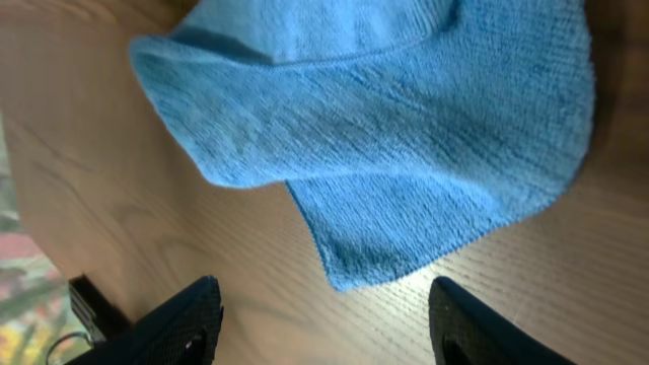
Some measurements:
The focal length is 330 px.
measured depth of the spot at (x=407, y=173) (millimetres) = 157
depth to the spot at (x=296, y=186) (millimetres) = 210
camera range to the spot at (x=100, y=101) (millimetres) = 365
the spot at (x=243, y=106) z-depth (millimetres) = 217
range to the spot at (x=170, y=191) (millimetres) = 311
